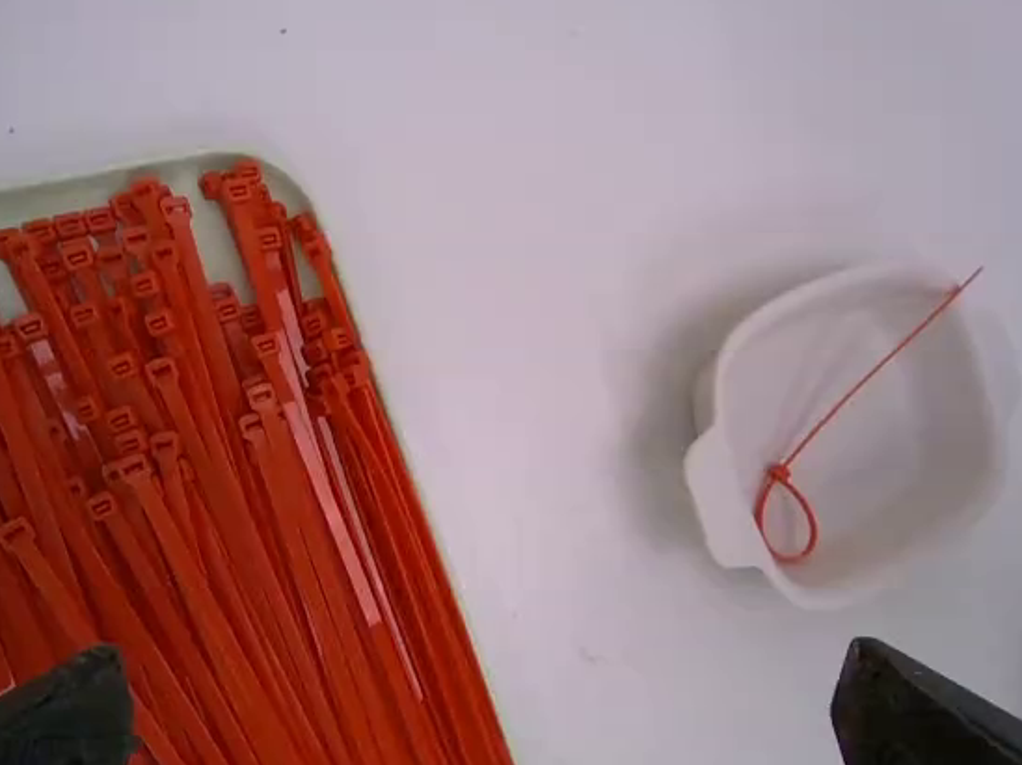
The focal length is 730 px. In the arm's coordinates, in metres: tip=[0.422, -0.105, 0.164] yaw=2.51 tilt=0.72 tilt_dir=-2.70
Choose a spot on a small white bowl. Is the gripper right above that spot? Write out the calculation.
Small white bowl: pixel (901, 471)
Spot straight below the gripper: (293, 590)
Offset right in the picture ~ 0.336 m
Offset up in the picture ~ 0.052 m
Picture right, in the arm's axes = (cos(yaw), sin(yaw)) = (cos(2.51), sin(2.51)) = (-0.807, 0.590)
Picture up, in the arm's axes = (-sin(yaw), cos(yaw)) = (-0.590, -0.807)
Move = offset right * picture right + offset up * picture up = 0.336 * (-0.807, 0.590) + 0.052 * (-0.590, -0.807) = (-0.302, 0.156) m
Target = tip + move = (0.422, -0.105) + (-0.302, 0.156) = (0.120, 0.051) m
Distance to move = sqrt((-0.302)**2 + 0.156**2) = 0.340 m
Lined up (within 0.02 m)? 0.340 >= 0.02, so no
